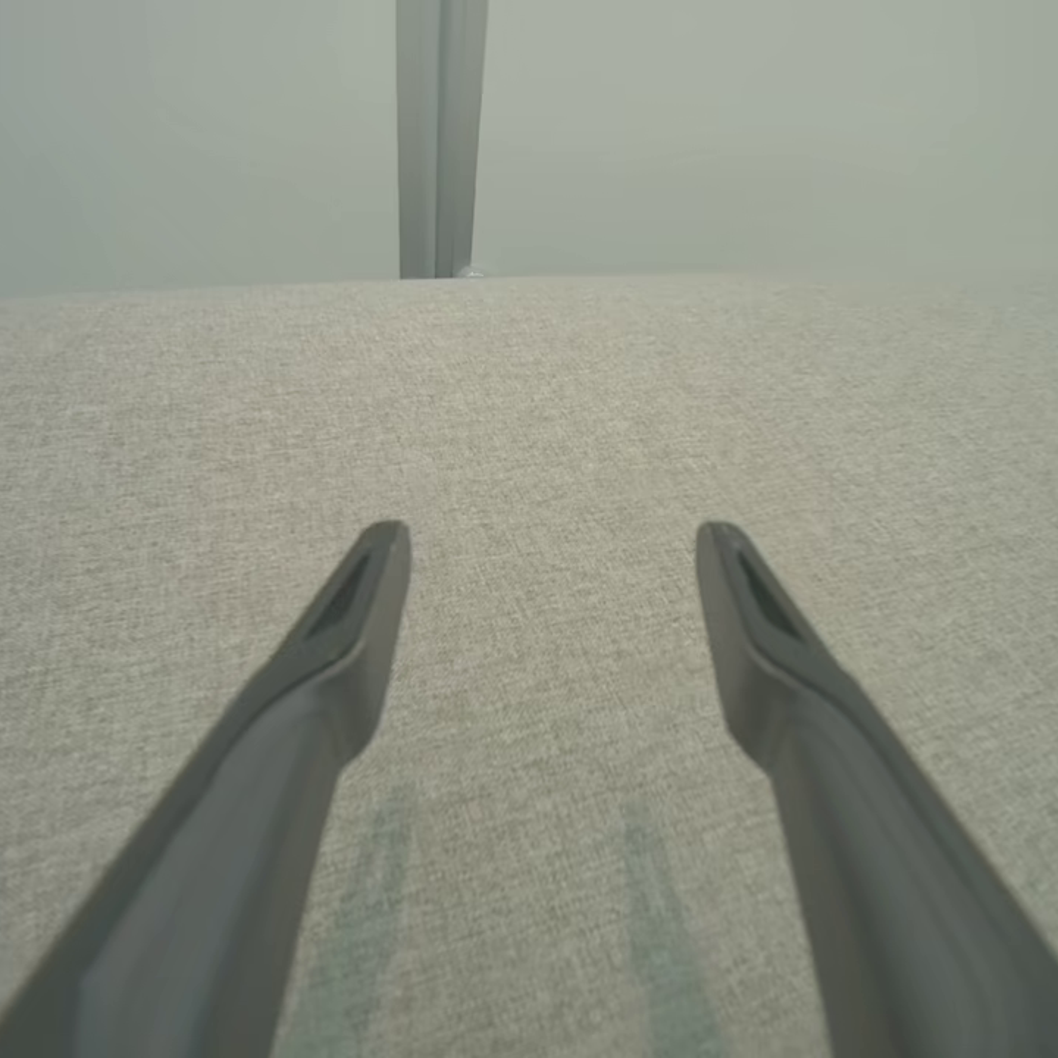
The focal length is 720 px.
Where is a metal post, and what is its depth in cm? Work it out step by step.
Pixel: (440, 134)
Endpoints: (398, 139), (478, 139)
Size in the image = 478 − 398 = 80 px
True size ≈ 6.8 cm
Depth = focal length × true size ÷ size in the image = 720 × 6.8 ÷ 80 = 61.2 cm
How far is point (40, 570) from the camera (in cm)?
17.0
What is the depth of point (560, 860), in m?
0.133
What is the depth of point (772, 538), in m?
0.209
